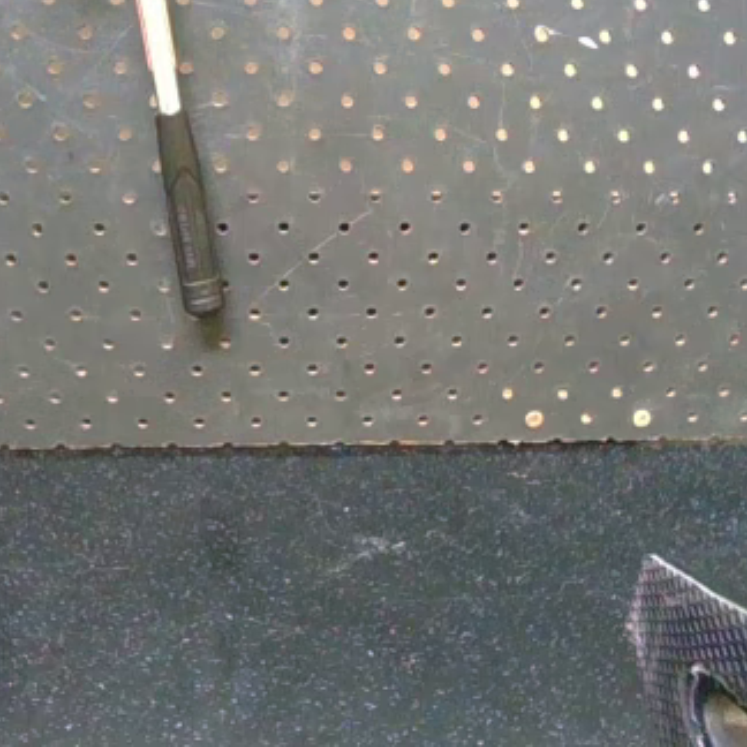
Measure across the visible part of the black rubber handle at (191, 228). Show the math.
Actual size ≈ 8.2 cm
Edge pixels: (173, 116), (206, 314)
Size in pixels = √((206 − 173)² + (314 − 116)²) = 201 px
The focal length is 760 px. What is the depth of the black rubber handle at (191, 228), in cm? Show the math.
Depth = focal length × actual size ÷ size in pixels = 760 × 8.2 ÷ 201 = 31.0 cm
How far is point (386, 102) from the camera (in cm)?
30.0
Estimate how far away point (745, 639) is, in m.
0.077
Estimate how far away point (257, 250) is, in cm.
32.0
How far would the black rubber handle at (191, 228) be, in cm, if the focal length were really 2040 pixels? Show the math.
Depth = focal length × actual size ÷ size in pixels = 2040 × 8.2 ÷ 201 = 83.2 cm
